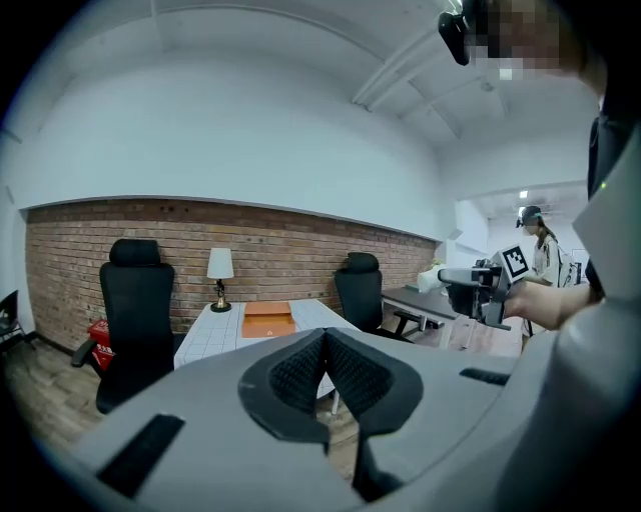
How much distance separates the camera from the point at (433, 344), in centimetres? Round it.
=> Roughly 160 centimetres from the viewpoint.
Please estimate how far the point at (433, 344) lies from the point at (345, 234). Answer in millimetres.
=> 1940 millimetres or so.
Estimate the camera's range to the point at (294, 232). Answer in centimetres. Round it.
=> 115 centimetres, roughly.
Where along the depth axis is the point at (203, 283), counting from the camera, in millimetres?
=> I'd estimate 872 millimetres.
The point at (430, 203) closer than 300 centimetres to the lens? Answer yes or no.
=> Yes
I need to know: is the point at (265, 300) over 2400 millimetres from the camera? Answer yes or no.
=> No
